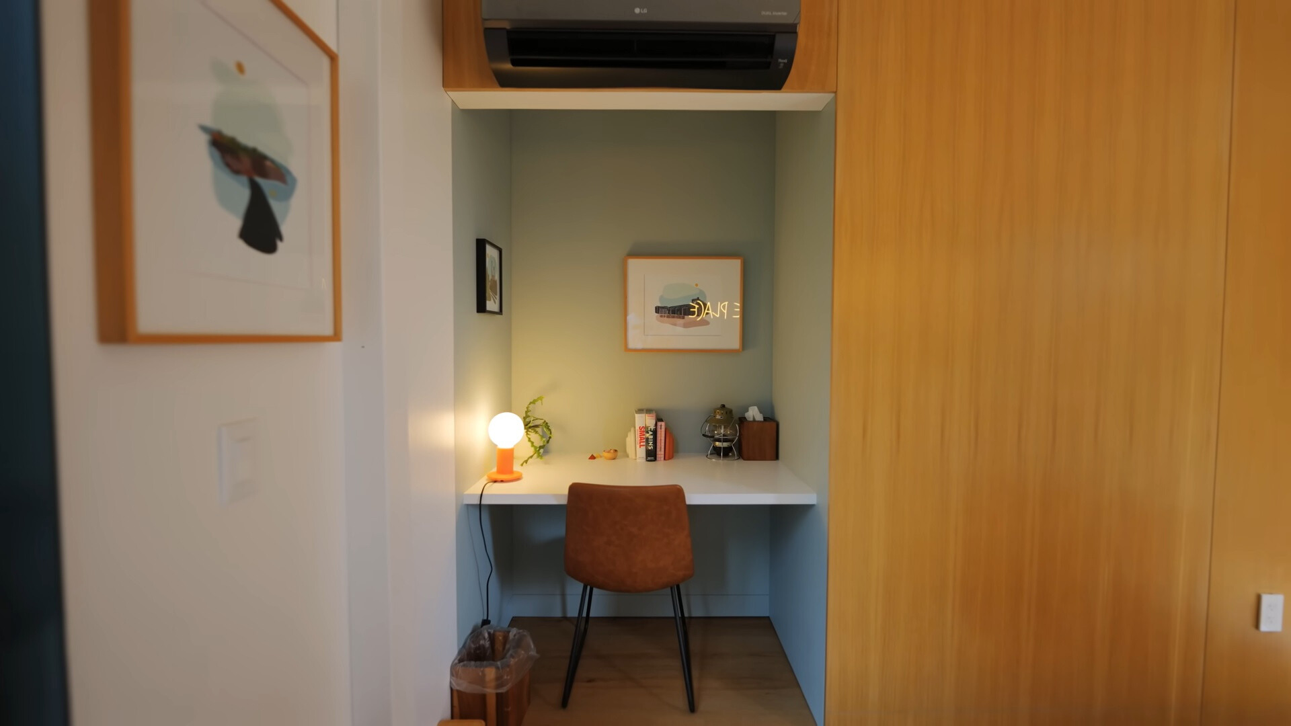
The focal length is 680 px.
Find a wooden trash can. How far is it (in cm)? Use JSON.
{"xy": [491, 679], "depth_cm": 181.1}
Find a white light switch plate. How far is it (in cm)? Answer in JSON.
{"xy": [239, 460], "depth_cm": 110.5}
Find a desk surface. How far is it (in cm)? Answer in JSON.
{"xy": [648, 474], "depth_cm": 221.1}
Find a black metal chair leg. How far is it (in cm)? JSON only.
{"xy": [683, 643], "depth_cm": 202.4}
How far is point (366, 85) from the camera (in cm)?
137.7
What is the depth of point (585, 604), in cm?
251.8
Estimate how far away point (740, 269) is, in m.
2.48
